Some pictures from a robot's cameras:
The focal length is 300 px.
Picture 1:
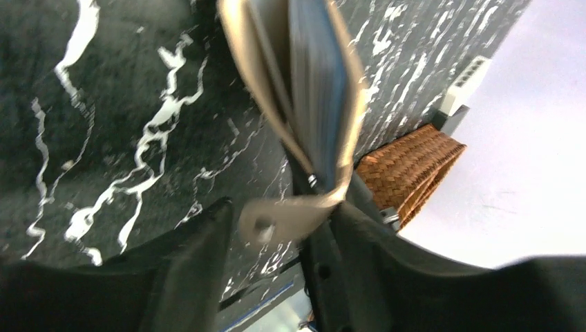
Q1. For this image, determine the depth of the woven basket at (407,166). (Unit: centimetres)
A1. 40.8 cm

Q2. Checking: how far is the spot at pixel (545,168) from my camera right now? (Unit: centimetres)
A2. 62.7 cm

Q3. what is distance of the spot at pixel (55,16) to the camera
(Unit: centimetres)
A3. 9.5 cm

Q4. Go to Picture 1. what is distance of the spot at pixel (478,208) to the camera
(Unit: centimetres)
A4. 71.4 cm

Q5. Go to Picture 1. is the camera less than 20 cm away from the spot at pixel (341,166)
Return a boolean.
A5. true

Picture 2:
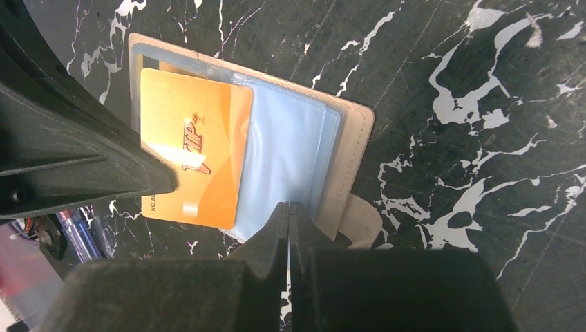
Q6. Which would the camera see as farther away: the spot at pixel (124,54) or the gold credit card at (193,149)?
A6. the spot at pixel (124,54)

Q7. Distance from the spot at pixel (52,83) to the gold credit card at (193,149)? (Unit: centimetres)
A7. 7.4 cm

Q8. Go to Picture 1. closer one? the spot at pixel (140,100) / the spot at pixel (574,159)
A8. the spot at pixel (140,100)

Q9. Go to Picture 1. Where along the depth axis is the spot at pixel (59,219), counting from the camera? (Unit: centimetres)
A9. 13.9 cm

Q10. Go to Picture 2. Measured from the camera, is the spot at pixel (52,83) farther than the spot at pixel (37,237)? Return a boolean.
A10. false

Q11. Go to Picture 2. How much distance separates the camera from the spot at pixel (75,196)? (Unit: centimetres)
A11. 15.4 cm

